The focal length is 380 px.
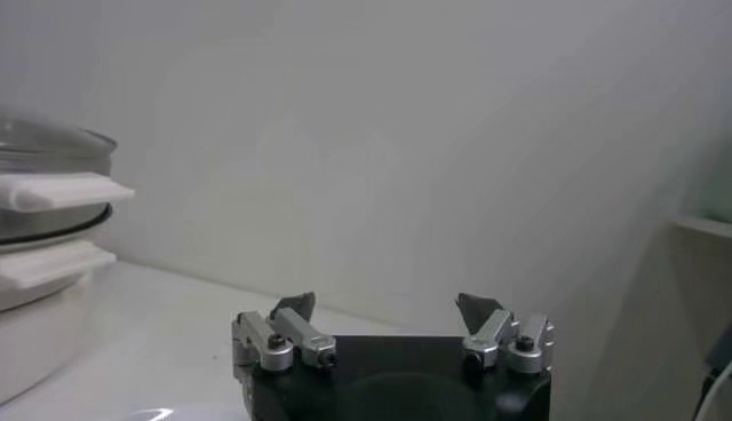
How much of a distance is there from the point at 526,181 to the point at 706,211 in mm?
262

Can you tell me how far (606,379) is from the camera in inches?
23.87

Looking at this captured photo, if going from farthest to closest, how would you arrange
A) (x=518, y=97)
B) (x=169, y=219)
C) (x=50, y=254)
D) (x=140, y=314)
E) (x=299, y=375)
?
(x=169, y=219)
(x=518, y=97)
(x=140, y=314)
(x=50, y=254)
(x=299, y=375)

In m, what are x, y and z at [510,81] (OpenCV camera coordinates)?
(0.203, -0.188, 0.538)

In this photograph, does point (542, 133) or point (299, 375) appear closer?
point (299, 375)

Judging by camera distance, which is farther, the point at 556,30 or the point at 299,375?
the point at 556,30

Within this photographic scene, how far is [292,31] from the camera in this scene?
22.04 inches

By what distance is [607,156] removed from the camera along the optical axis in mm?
544

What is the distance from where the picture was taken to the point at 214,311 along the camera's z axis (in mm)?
541

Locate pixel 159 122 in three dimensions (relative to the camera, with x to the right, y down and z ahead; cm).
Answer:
(-34.0, -14.4, 59.9)

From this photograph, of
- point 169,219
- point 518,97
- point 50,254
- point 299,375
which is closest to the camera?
point 299,375

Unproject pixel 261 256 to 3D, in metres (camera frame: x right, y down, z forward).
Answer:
(-0.179, 0.073, 0.614)

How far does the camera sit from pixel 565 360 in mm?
607

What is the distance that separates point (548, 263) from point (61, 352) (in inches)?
24.29

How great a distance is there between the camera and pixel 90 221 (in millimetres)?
345

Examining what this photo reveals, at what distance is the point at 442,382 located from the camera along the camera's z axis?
13.8cm

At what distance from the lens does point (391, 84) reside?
0.555m

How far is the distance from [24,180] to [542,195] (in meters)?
0.586

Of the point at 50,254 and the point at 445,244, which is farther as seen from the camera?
the point at 445,244

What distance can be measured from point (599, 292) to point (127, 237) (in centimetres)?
77.4

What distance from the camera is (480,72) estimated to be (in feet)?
1.770

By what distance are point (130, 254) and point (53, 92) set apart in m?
0.292

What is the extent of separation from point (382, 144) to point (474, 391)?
468mm
